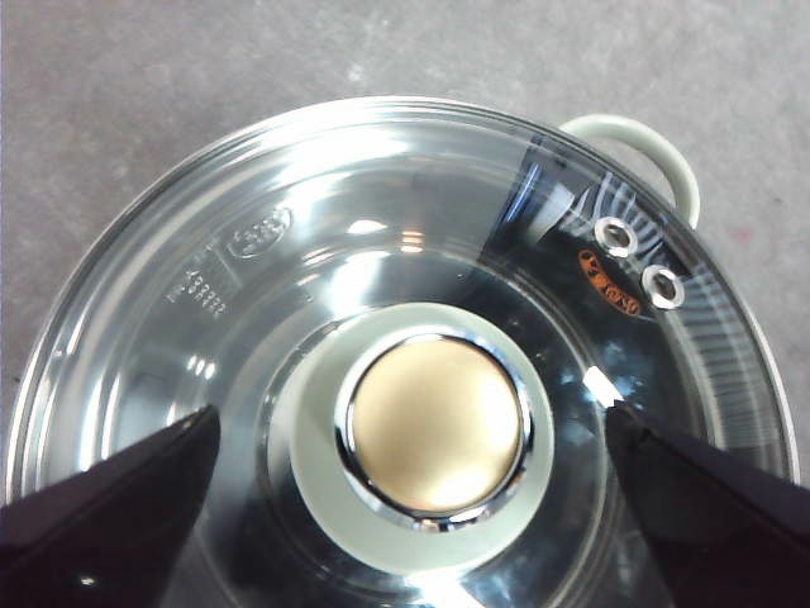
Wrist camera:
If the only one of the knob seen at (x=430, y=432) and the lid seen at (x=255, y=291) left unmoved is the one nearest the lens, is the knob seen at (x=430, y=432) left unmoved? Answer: Yes
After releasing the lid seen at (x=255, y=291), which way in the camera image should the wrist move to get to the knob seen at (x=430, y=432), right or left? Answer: Right
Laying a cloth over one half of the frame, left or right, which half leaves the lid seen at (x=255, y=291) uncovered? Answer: Right
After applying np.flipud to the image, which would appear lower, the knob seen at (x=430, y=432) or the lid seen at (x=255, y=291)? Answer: The lid
